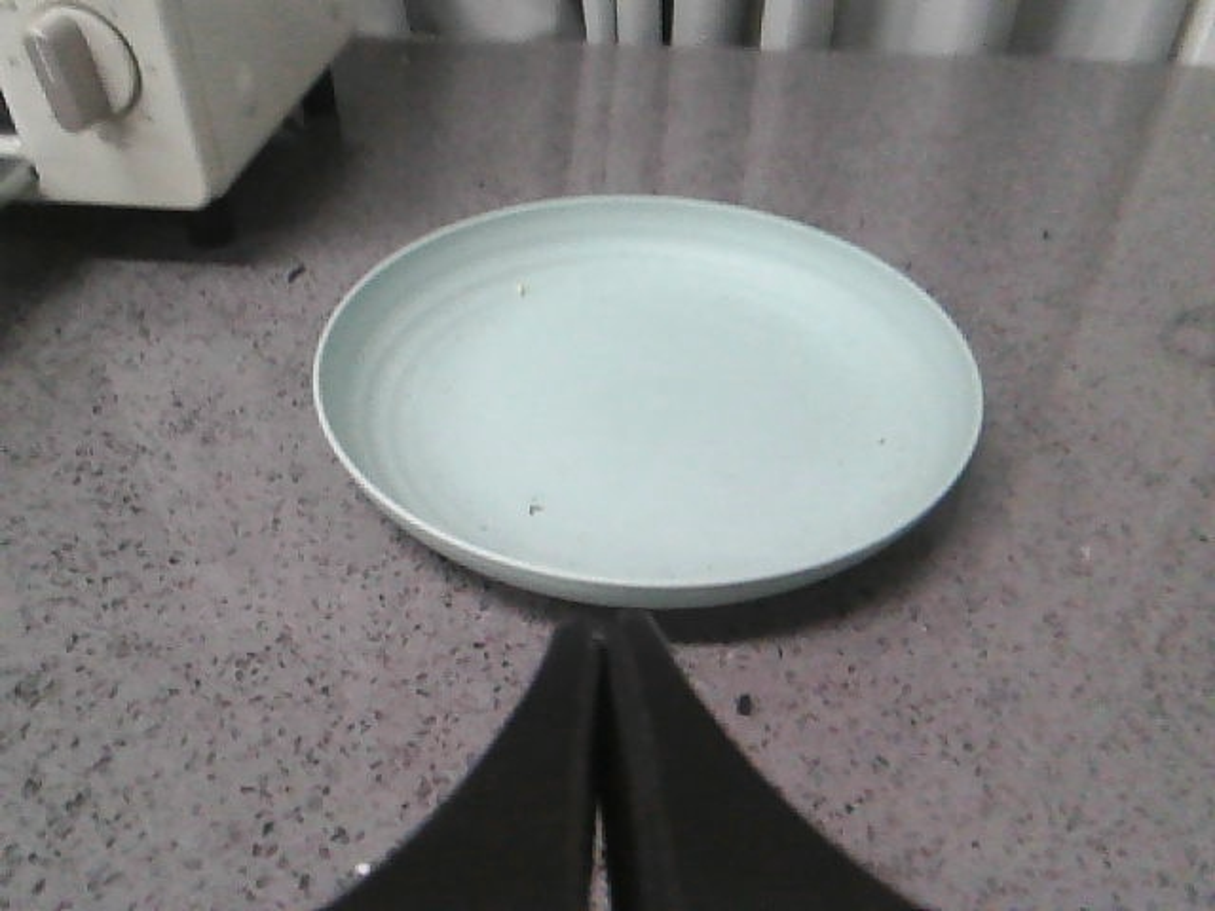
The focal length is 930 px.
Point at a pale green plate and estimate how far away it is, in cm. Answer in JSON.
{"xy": [617, 399], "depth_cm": 30.5}
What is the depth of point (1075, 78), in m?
0.570
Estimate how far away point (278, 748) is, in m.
0.208
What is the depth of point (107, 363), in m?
0.318
